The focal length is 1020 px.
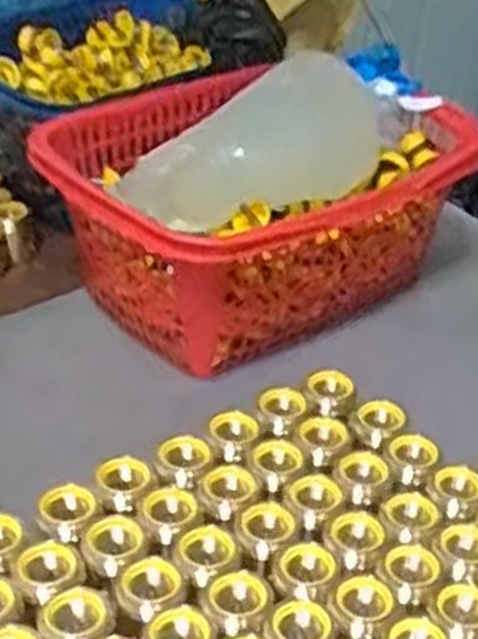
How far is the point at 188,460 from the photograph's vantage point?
1.728ft

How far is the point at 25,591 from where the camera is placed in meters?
0.44

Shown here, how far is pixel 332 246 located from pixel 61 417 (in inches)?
7.92

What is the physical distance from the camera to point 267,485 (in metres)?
0.51

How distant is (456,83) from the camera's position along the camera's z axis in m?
1.65

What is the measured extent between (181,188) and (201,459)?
211 mm

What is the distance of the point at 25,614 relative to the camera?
1.433ft

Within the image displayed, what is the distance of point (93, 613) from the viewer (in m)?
0.43

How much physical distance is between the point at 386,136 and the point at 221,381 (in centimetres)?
21.3

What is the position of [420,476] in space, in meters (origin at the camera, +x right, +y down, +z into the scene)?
(0.094, 0.081, 0.518)

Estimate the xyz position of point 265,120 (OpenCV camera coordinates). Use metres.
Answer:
(0.018, -0.123, 0.667)

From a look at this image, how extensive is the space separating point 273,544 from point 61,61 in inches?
20.05

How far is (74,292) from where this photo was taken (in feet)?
2.45

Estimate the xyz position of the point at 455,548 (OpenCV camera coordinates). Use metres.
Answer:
(0.104, 0.110, 0.475)

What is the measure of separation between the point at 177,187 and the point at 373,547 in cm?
28.9

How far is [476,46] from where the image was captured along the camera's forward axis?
1.62 metres

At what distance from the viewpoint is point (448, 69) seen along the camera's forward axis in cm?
164.3
